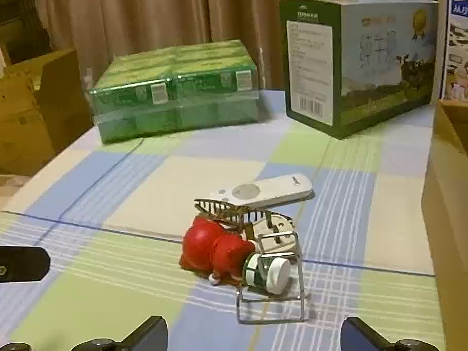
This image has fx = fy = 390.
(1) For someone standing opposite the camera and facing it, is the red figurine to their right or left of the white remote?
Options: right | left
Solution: right
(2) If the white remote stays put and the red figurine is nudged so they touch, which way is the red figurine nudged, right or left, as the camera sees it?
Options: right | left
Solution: right
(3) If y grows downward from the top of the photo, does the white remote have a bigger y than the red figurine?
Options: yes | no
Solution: no
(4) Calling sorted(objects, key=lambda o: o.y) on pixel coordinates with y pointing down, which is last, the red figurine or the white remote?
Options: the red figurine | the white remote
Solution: the red figurine
